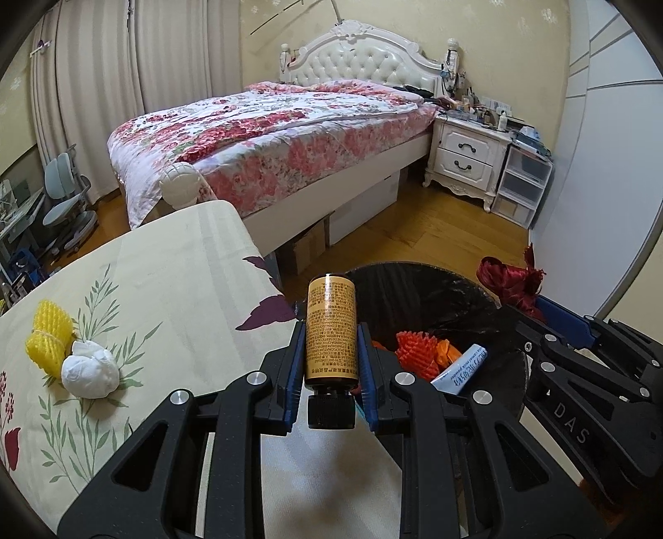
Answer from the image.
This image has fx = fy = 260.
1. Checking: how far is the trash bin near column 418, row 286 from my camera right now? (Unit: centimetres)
33.4
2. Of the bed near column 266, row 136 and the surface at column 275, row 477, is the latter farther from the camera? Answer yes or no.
No.
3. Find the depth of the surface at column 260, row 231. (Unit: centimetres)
75.6
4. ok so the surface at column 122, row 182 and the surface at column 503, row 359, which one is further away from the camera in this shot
surface at column 122, row 182
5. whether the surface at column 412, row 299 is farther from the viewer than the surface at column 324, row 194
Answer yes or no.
No.
